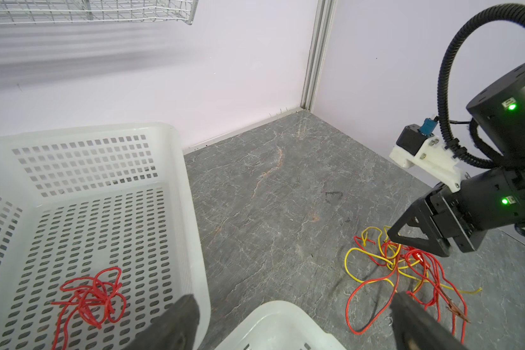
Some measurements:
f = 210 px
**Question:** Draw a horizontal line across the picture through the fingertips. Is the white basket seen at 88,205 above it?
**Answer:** yes

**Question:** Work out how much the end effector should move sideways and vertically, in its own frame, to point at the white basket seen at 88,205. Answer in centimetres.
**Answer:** left by 33.4 centimetres and down by 9.9 centimetres

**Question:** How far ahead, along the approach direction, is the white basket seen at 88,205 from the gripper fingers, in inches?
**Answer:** ~9.8 inches

